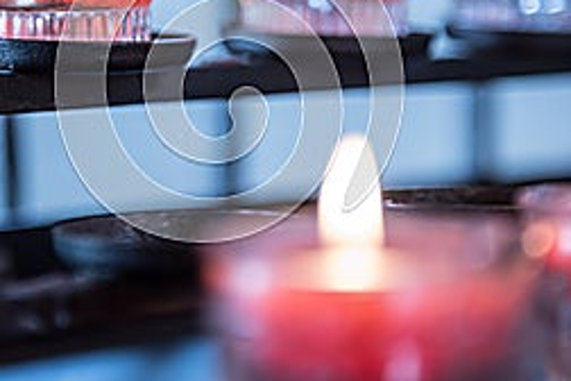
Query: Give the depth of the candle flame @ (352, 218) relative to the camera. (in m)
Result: approximately 0.595 m
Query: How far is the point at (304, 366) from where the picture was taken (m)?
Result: approximately 0.567 m
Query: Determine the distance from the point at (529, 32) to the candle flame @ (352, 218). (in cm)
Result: approximately 25.7 cm
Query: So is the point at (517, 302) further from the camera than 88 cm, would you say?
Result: no
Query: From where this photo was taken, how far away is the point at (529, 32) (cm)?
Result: approximately 84.3 cm
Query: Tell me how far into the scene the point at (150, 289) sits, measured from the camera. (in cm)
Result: approximately 76.9 cm
